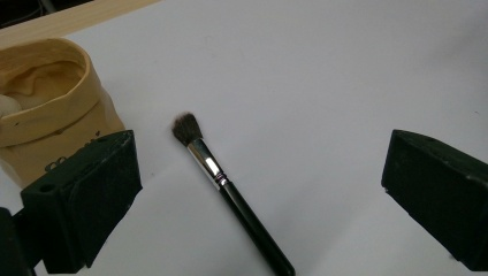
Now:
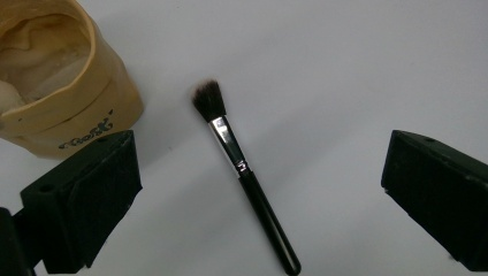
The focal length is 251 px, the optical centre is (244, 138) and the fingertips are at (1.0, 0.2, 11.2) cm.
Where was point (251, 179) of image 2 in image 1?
[231, 189]
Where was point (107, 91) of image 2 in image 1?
[96, 110]
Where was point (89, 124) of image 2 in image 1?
[77, 142]
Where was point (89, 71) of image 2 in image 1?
[82, 86]
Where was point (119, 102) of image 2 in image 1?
[105, 127]
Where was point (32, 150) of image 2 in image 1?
[17, 168]
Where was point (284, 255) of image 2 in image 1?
[275, 259]
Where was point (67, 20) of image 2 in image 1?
[68, 67]
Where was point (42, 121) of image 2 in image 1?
[35, 128]
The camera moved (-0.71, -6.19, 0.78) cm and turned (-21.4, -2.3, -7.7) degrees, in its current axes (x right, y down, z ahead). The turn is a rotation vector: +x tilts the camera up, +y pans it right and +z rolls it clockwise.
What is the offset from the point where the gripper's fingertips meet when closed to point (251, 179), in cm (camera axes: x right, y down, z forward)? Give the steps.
In image 1: (231, 189)
Lens distortion: small
Without the rotation = (231, 189) rotated by (21.4, 2.3, 7.7) degrees = (241, 93)
Disparity in y = 93 - 179 = -86 px
Pixels from centre = 93 - 138 = -45 px
Depth = (focal length · move down - pixels from centre · move ahead) / disparity = (251 · (-6.19) - (-45) · 0.78) / (-86) = (-1553.69 - (-35.1)) / (-86) = -1518.59 / (-86) = 17.7 cm
Right of the camera = (x - centre x) · depth / focal length = (251 - 244) · 17.7 / 251 = 0.5 cm
Down from the camera = (y - centre y) · depth / focal length = (179 - 138) · 17.7 / 251 = 2.9 cm
From the fingertips = (right, down, depth) - fingertips = (0.5, 2.9, 17.7) - (1.0, 0.2, 11.2) = (-0.5, 2.7, 6.5) cm
Between the fingers? no
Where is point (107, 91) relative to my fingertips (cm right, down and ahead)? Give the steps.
In image 1: (96, 110)
Lens distortion: small
Without the rotation = (96, 110) rotated by (21.4, 2.3, 7.7) degrees = (102, -14)
Disparity in y = -14 - 91 = -105 px
Pixels from centre = -14 - 138 = -152 px
Depth = (focal length · move down - pixels from centre · move ahead) / disparity = (251 · (-6.19) - (-152) · 0.78) / (-105) = (-1553.69 - (-118.56)) / (-105) = -1435.13 / (-105) = 13.7 cm
Right of the camera = (x - centre x) · depth / focal length = (107 - 244) · 13.7 / 251 = -7.5 cm
Down from the camera = (y - centre y) · depth / focal length = (91 - 138) · 13.7 / 251 = -2.6 cm
From the fingertips = (right, down, depth) - fingertips = (-7.5, -2.6, 13.7) - (1.0, 0.2, 11.2) = (-8.5, -2.8, 2.5) cm
Between the fingers? no
